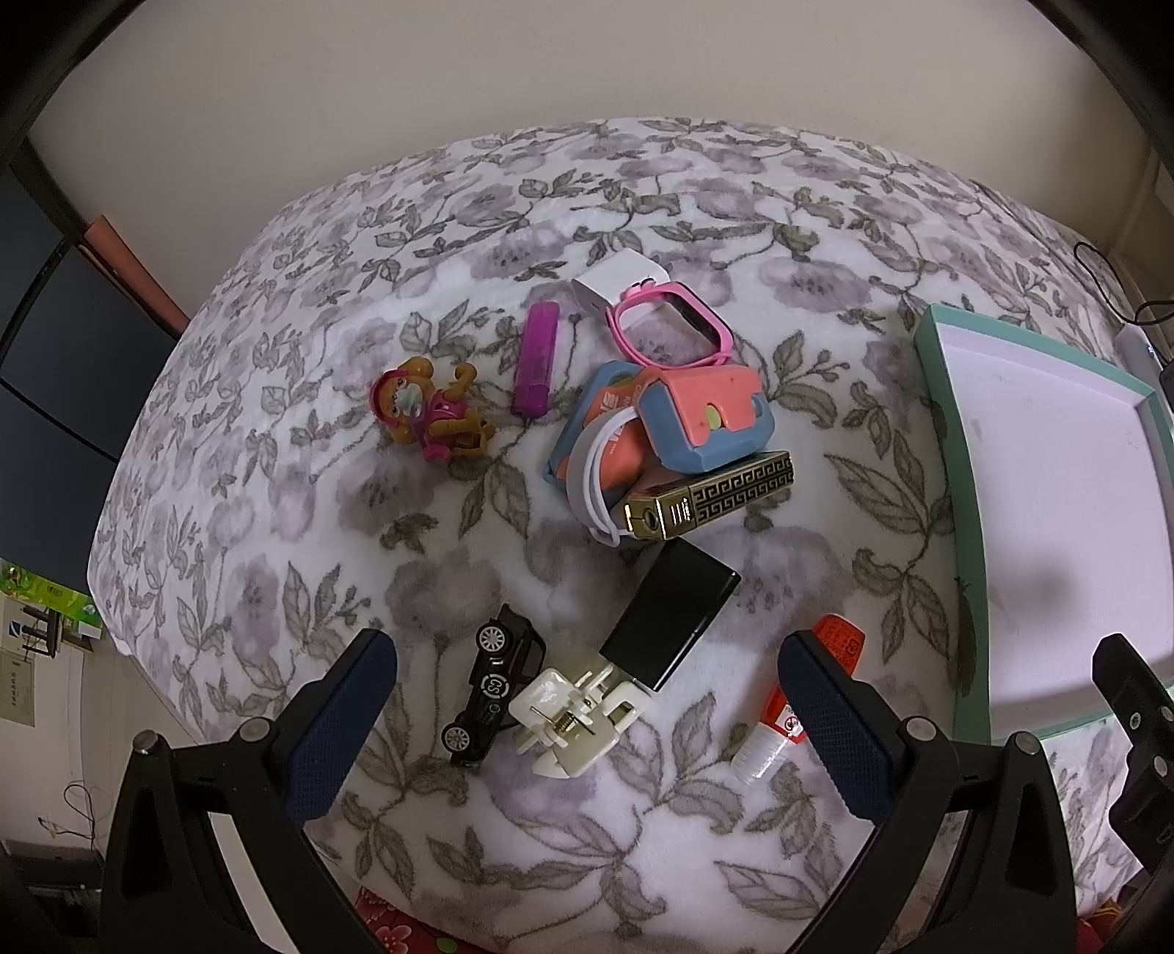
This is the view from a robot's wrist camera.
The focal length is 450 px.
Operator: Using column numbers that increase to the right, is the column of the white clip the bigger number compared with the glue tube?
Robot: no
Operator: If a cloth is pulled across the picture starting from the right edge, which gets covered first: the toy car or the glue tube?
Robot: the glue tube
